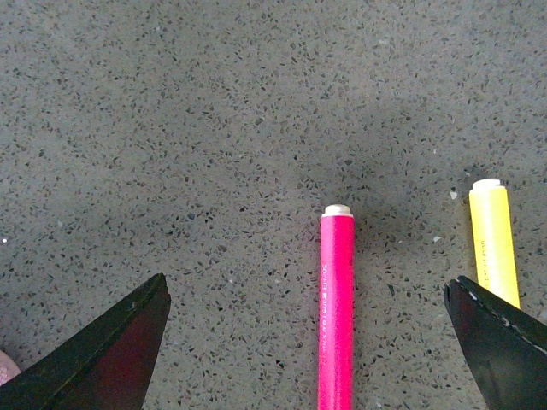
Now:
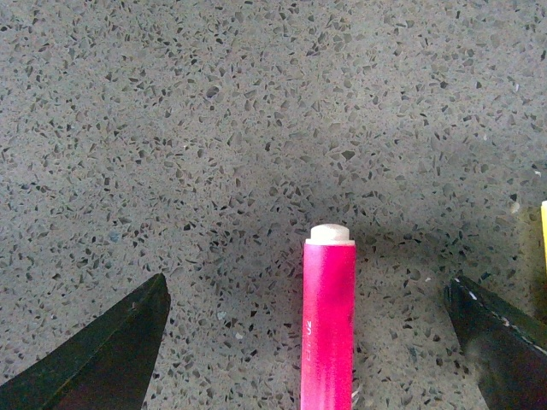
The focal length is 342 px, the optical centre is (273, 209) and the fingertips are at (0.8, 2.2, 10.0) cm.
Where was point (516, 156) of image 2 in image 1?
[454, 163]
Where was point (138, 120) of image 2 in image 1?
[208, 139]
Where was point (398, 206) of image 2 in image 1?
[380, 194]
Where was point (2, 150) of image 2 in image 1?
[113, 159]
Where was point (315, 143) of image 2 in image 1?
[327, 154]
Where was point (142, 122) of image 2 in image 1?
[211, 140]
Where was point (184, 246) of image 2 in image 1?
[240, 222]
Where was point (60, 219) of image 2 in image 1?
[153, 204]
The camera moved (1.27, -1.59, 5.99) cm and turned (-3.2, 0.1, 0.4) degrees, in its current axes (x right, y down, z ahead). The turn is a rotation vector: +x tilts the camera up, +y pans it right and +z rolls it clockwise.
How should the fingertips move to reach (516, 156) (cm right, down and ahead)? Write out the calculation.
Match in image 1: (454, 163)
Lens distortion: small
Without the rotation = (454, 163) rotated by (3.2, -0.1, -0.4) degrees = (455, 142)
Shift in x = 455 − 516 = -61 px
Pixels from centre = 455 − 273 = 182 px
Depth = (focal length × move right − pixels from centre × move ahead) / shift = (342 × 1.27 − 182 × 5.99) / (-61) = (434.34 − 1090.18) / (-61) = -655.84 / (-61) = 10.8 cm
Right of the camera = (x − centre x) × depth / focal length = (516 − 273) × 10.8 / 342 = 7.7 cm
Down from the camera = (y − centre y) × depth / focal length = (156 − 209) × 10.8 / 342 = -1.7 cm
From the fingertips = (right, down, depth) − fingertips = (7.7, -1.7, 10.8) − (0.8, 2.2, 10.0) = (6.9, -3.9, 0.8) cm
Between the fingers? no
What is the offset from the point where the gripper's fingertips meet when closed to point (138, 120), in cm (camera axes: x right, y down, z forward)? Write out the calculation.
Match in image 1: (208, 139)
Lens distortion: small
Without the rotation = (208, 139) rotated by (3.2, -0.1, -0.4) degrees = (206, 119)
Shift in x = 206 − 138 = 68 px
Pixels from centre = 206 − 273 = -67 px
Depth = (focal length × move right − pixels from centre × move ahead) / shift = (342 × 1.27 − (-67) × 5.99) / 68 = (434.34 − (-401.33)) / 68 = 835.67 / 68 = 12.3 cm
Right of the camera = (x − centre x) × depth / focal length = (138 − 273) × 12.3 / 342 = -4.9 cm
Down from the camera = (y − centre y) × depth / focal length = (120 − 209) × 12.3 / 342 = -3.2 cm
From the fingertips = (right, down, depth) − fingertips = (-4.9, -3.2, 12.3) − (0.8, 2.2, 10.0) = (-5.7, -5.4, 2.3) cm
Between the fingers? no
